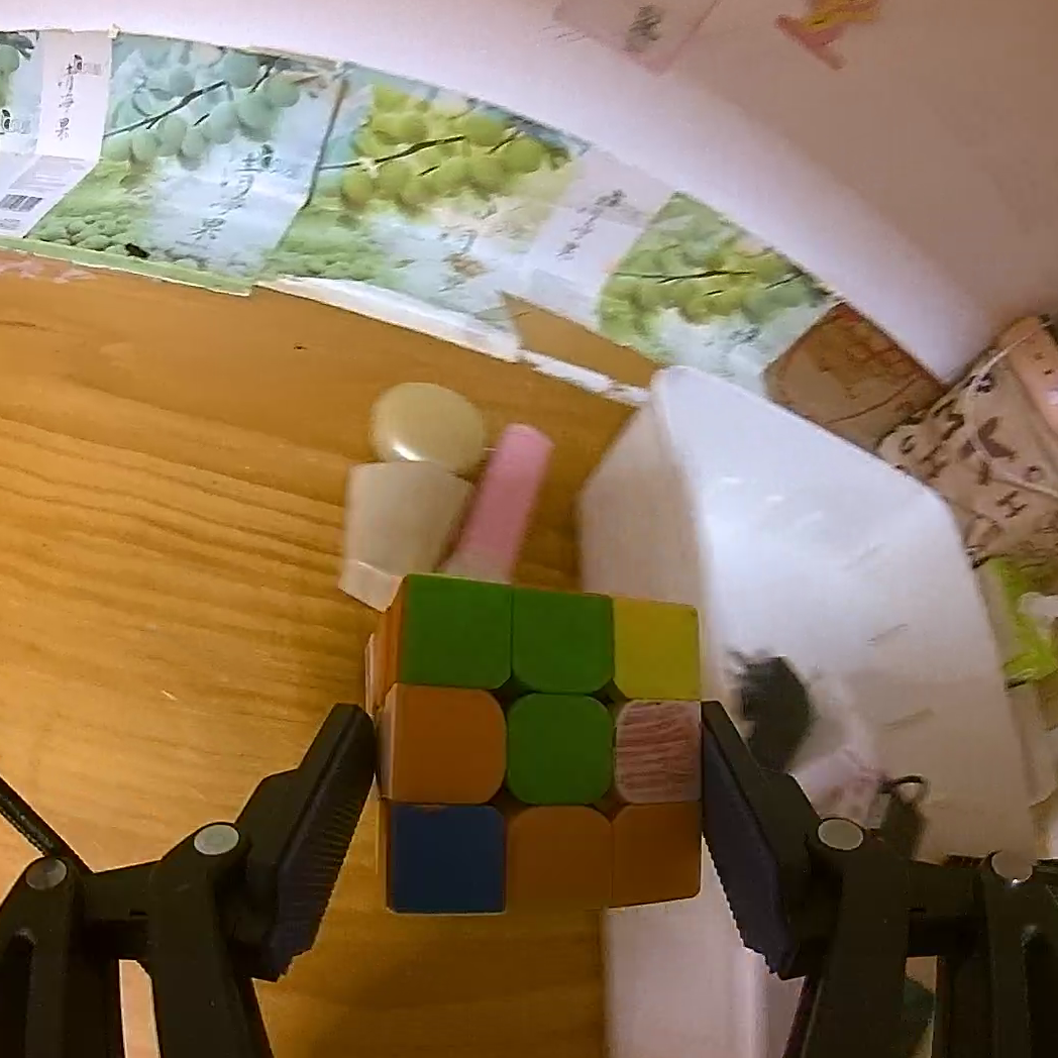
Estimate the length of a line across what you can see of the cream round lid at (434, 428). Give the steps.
Real span: about 5.5 cm
Endpoints: (370, 415), (487, 439)
Apparent span = sqrt((487 - 370)^2 + (439 - 415)^2) = 119 px
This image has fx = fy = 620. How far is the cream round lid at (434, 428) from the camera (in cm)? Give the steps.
Depth = focal length * real span / apparent span = 620 * 5.5 / 119 = 28.7 cm
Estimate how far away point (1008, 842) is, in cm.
24.0
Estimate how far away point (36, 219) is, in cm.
24.1
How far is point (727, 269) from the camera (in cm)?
38.4
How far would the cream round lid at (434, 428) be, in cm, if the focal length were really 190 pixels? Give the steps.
Depth = focal length * real span / apparent span = 190 * 5.5 / 119 = 8.8 cm
